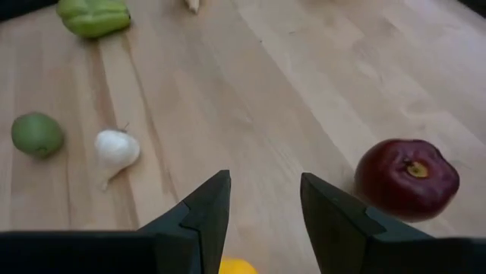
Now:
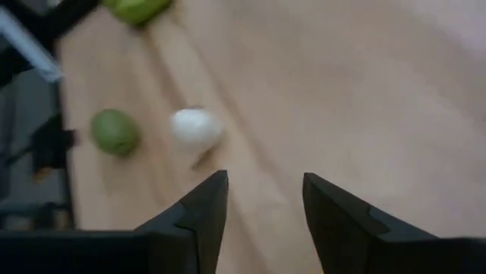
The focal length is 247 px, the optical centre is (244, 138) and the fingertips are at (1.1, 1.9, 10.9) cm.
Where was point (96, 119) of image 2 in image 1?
[20, 120]
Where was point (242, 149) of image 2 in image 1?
[154, 172]
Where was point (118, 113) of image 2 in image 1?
[45, 118]
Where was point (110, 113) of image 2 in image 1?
[37, 117]
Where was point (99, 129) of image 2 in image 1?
[21, 131]
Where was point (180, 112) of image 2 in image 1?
[104, 132]
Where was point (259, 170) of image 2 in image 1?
[162, 192]
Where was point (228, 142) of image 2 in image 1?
[143, 164]
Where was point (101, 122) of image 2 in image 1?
[25, 124]
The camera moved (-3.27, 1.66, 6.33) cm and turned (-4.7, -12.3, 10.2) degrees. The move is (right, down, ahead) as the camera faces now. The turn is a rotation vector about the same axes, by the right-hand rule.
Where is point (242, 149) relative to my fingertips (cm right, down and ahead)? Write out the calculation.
In image 1: (154, 172)
Lens distortion: small
Without the rotation = (154, 172) rotated by (4.7, 12.3, -10.2) degrees = (216, 160)
Parallax in x = 216 − 242 = -26 px
Pixels from centre = 216 − 244 = -28 px
Depth = (focal length × move right − pixels from centre × move ahead) ÷ parallax = (247 × (-3.27) − (-28) × 6.33) ÷ (-26) = (-807.69 − (-177.24)) ÷ (-26) = -630.45 ÷ (-26) = 24.2 cm
Right of the camera = (x − centre x) × depth ÷ focal length = (242 − 244) × 24.2 ÷ 247 = -0.2 cm
Down from the camera = (y − centre y) × depth ÷ focal length = (149 − 138) × 24.2 ÷ 247 = 1.1 cm
From the fingertips = (right, down, depth) − fingertips = (-0.2, 1.1, 24.2) − (1.1, 1.9, 10.9) = (-1.3, -0.8, 13.3) cm
If I closed now, would that point be between the fingertips? no
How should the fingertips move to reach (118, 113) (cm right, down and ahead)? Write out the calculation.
In image 1: (45, 118)
Lens distortion: small, but the parallax is too slight for a reliable depth
Depth by eye ≈ 28.1 cm
Right of the camera ≈ -14.5 cm
Down from the camera ≈ -2.9 cm
From the fingertips = (right, down, depth) − fingertips = (-14.5, -2.9, 28.1) − (1.1, 1.9, 10.9) = (-15.6, -4.8, 17.2) cm
If I closed now, would that point be between the fingertips? no
